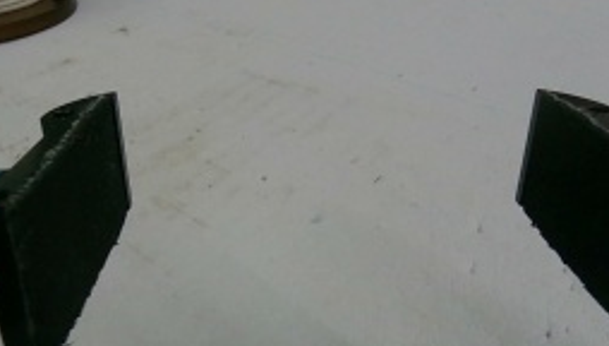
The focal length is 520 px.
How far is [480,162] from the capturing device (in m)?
0.211

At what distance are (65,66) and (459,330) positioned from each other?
0.259 metres

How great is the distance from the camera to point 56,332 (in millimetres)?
75

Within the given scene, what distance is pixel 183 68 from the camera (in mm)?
288

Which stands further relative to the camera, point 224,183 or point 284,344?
point 224,183

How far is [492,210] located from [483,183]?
0.048 ft

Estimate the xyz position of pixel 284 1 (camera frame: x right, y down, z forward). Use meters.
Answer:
(-0.015, -0.123, 0.367)

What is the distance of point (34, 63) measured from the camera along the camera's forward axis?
0.302 meters

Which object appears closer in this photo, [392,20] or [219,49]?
[219,49]

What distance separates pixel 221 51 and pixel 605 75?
0.670 feet

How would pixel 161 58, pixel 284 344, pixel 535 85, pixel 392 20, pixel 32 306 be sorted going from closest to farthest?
1. pixel 32 306
2. pixel 284 344
3. pixel 535 85
4. pixel 161 58
5. pixel 392 20

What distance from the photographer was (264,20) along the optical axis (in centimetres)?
34.1

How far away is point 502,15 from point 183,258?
25.8 cm

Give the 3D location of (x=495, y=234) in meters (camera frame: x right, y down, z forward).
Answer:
(0.064, 0.020, 0.180)

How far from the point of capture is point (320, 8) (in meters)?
0.352

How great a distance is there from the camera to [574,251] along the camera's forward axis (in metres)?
0.097

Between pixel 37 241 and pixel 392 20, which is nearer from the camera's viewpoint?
pixel 37 241

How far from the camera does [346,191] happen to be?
0.200 meters

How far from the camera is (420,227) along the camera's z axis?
184 mm

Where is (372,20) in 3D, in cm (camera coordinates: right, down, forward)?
(4.4, -9.8, 33.3)

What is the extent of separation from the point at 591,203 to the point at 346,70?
0.649 feet

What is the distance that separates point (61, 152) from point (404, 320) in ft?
0.362

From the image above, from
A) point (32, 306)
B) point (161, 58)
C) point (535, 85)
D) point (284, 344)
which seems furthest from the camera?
point (161, 58)
